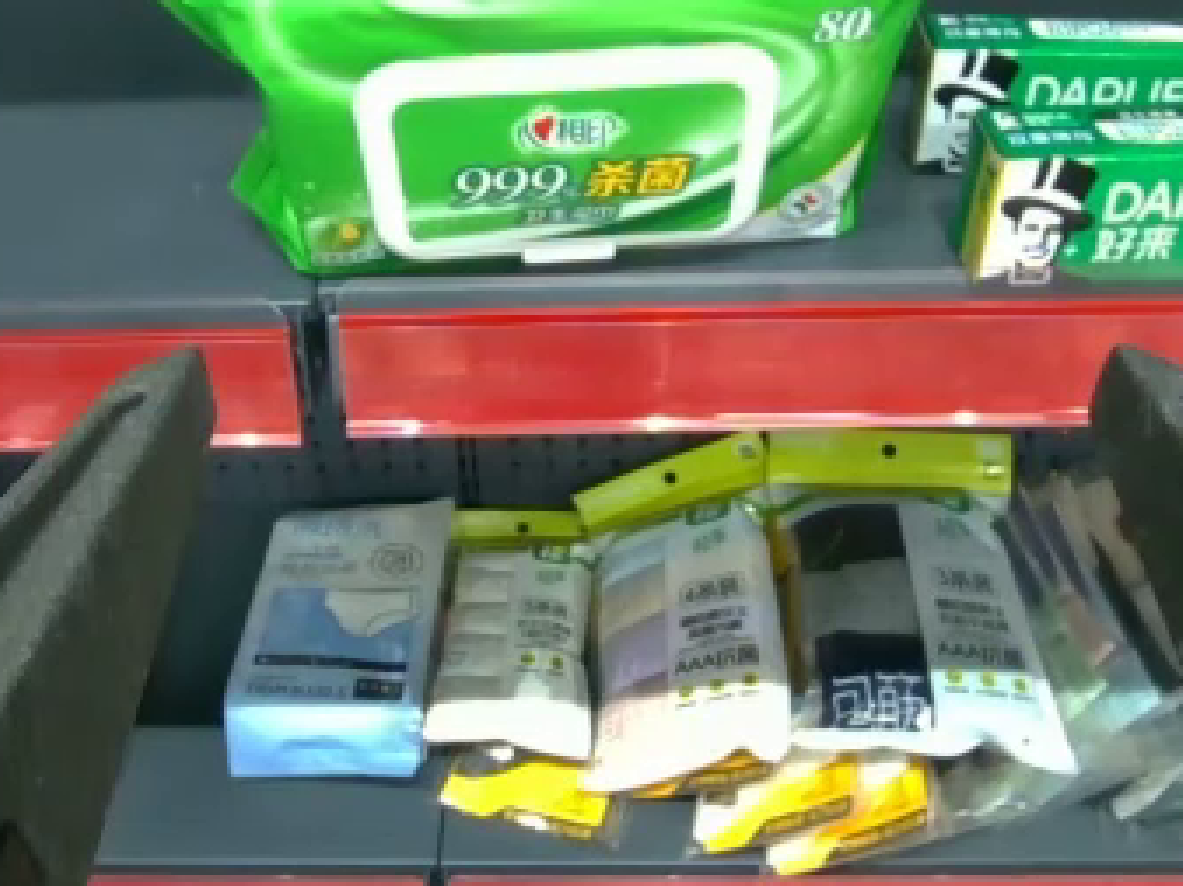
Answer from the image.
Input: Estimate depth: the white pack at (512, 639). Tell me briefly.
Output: Roughly 28.2 inches.
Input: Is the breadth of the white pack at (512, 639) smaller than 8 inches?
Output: Yes.
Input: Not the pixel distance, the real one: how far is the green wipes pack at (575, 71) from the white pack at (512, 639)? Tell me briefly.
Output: It comes to 18.9 inches.
